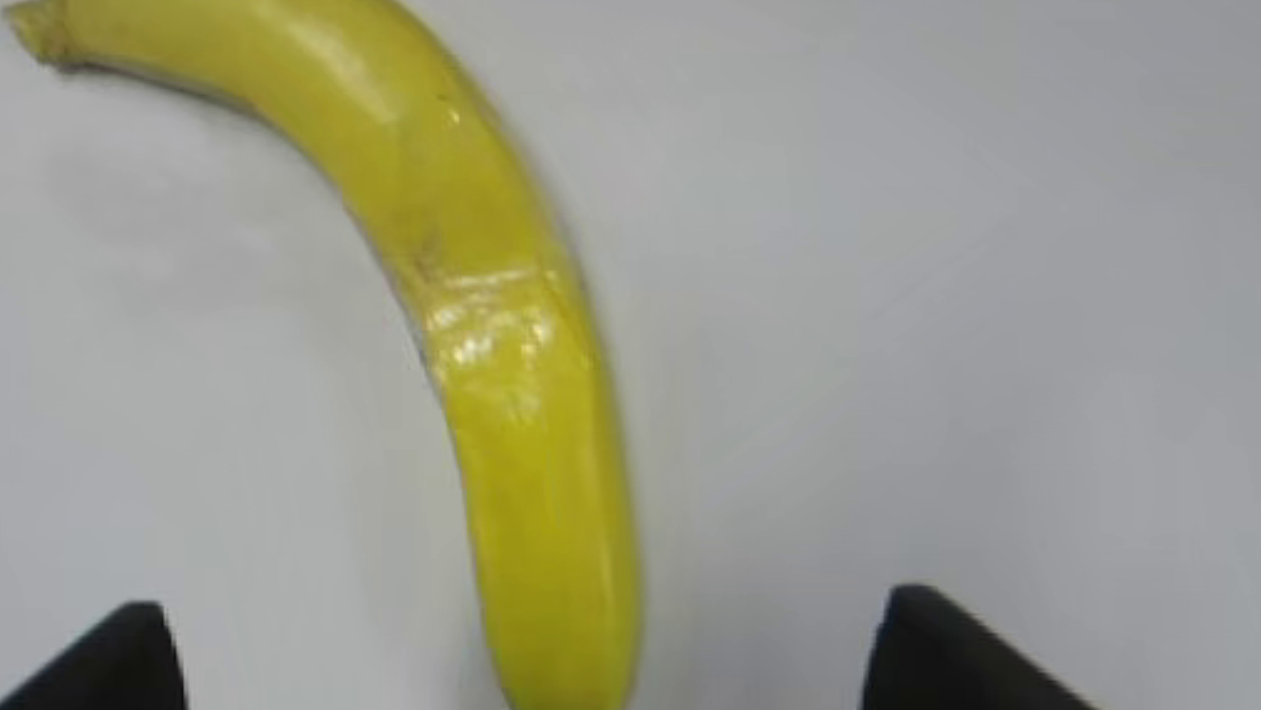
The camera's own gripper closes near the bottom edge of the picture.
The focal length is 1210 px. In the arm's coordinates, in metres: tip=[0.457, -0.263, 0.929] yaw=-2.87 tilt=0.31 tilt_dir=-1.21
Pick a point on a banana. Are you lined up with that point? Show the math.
Banana: pixel (467, 319)
Going straight down, the gripper lands at: (540, 511)
Error right in the picture ≈ -0.013 m
Error up in the picture ≈ 0.036 m
Picture right, in the arm's axes = (cos(yaw), sin(yaw)) = (cos(-2.87), sin(-2.87)) = (-0.963, -0.268)
Picture up, in the arm's axes = (-sin(yaw), cos(yaw)) = (0.268, -0.963)
Move = error right × picture right + error up × picture up = -0.013 × (-0.963, -0.268) + 0.036 × (0.268, -0.963) = (0.022, -0.031) m
New position = tip + move = (0.457, -0.263) + (0.022, -0.031) = (0.479, -0.294) m
Distance to move = √(0.022² + (-0.031)²) = 0.038 m
Lined up (within 0.02 m)? 0.038 ≥ 0.02, so no
